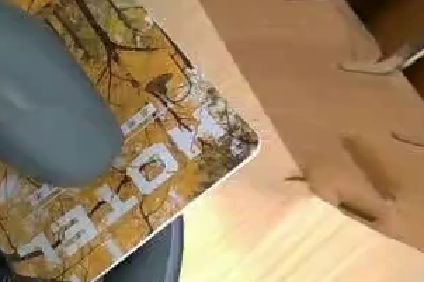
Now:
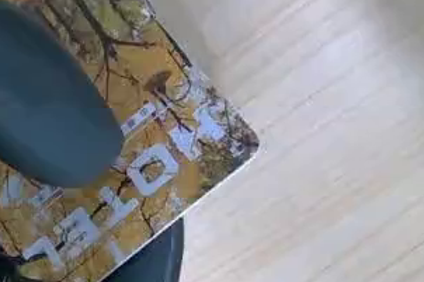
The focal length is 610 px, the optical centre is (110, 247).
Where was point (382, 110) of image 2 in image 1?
[195, 214]
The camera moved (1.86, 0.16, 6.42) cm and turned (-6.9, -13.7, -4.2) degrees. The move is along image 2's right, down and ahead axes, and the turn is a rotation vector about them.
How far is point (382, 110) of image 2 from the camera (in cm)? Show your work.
Match in image 1: (195, 214)
Lens distortion: small
With the camera's turn undone = (195, 214) rotated by (6.9, 13.7, 4.2) degrees = (360, 147)
Shift in y = 147 - 110 = 37 px
Pixels from centre = 147 - 247 = -100 px
Depth = (focal length × move down - pixels from centre × move ahead) / shift = (610 × 0.16 - (-100) × 6.42) / 37 = (97.6 - (-642)) / 37 = 739.6 / 37 = 20.0 cm
